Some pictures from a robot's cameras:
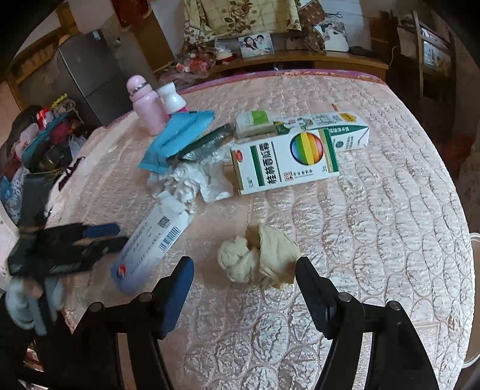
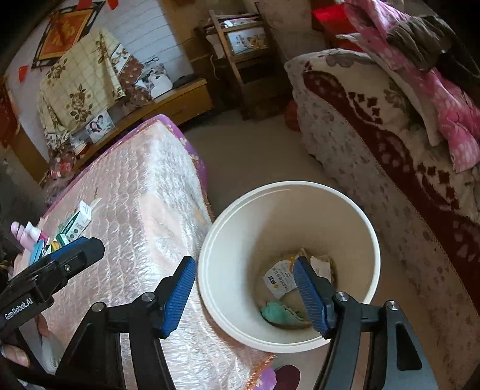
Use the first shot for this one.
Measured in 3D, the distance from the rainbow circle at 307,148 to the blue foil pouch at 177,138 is seventeen centimetres.
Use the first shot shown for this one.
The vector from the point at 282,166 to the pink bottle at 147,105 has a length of thirty-six centimetres.
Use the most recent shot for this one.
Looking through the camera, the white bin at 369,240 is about twenty-one centimetres away.
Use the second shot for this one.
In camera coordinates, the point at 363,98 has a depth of thirty-one centimetres.
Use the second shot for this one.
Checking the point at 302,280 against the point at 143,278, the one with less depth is the point at 302,280.
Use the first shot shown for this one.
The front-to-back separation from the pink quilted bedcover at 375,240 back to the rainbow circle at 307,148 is three centimetres.
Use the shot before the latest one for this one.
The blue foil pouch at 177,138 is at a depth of twenty-three centimetres.
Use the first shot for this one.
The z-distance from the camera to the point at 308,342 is eleven centimetres.
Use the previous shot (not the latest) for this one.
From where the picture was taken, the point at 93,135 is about seventy-three centimetres away.
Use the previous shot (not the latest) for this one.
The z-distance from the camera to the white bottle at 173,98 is thirty-one centimetres.
